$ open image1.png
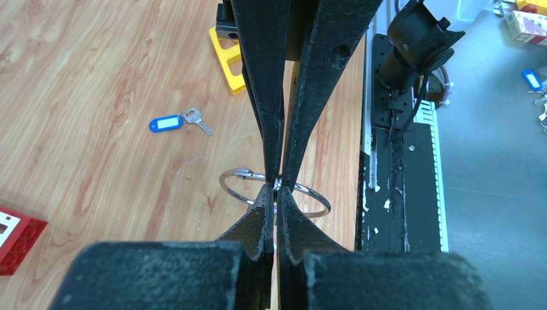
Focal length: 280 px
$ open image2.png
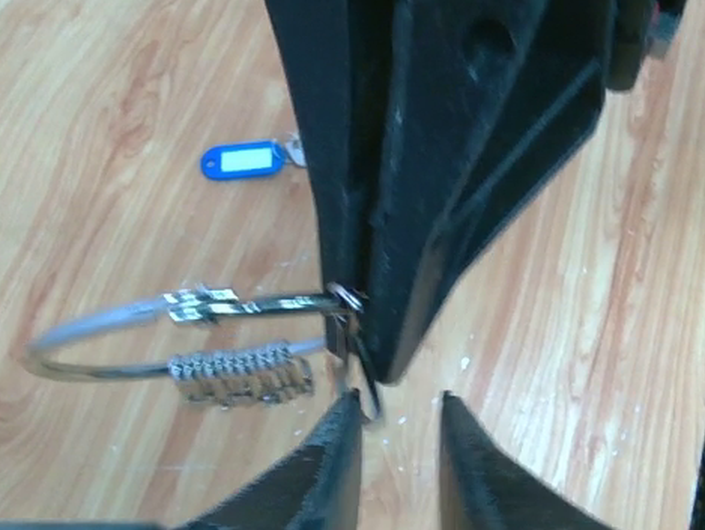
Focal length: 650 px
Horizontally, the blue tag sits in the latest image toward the left.
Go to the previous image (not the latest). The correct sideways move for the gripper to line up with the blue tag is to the left.
